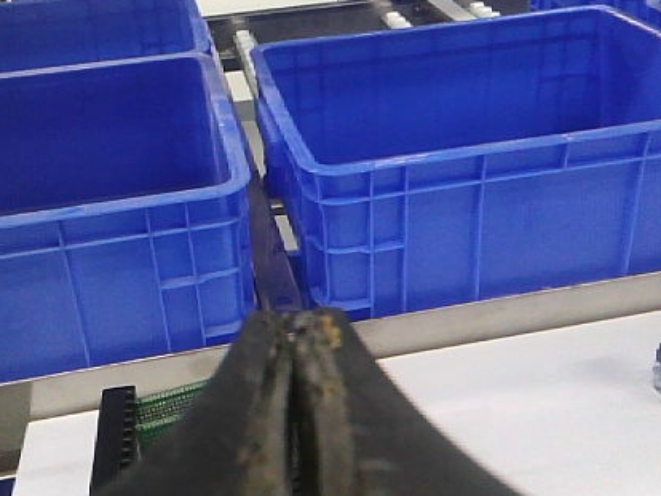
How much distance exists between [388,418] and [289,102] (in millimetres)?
806

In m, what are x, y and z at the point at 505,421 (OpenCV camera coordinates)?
(0.127, 0.126, 0.595)

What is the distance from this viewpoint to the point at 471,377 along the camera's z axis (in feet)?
2.130

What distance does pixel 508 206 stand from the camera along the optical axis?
2.134ft

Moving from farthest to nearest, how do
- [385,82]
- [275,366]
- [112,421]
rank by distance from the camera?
[385,82]
[112,421]
[275,366]

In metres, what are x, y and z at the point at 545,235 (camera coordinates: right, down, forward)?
(0.182, -0.012, 0.677)

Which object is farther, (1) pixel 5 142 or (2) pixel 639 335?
(1) pixel 5 142

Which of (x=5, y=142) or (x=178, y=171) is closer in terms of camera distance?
(x=5, y=142)

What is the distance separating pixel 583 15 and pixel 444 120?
0.196m

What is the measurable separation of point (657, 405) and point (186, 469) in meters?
0.587

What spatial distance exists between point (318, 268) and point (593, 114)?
1.535ft

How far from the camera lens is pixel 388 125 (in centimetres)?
91.4

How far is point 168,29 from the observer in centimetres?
108.8

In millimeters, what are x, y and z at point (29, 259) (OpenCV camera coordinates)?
(-222, 8, 572)

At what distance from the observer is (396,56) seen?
875 millimetres

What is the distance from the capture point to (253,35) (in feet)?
4.774

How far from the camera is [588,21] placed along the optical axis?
90.7 centimetres

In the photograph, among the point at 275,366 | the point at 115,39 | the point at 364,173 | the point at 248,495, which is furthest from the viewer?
the point at 115,39

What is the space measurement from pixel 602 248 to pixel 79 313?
0.444 metres

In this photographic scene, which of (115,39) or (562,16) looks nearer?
(562,16)

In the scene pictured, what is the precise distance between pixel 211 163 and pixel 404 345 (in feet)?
1.108

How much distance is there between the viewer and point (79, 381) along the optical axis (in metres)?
0.633

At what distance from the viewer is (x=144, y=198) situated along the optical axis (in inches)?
22.51
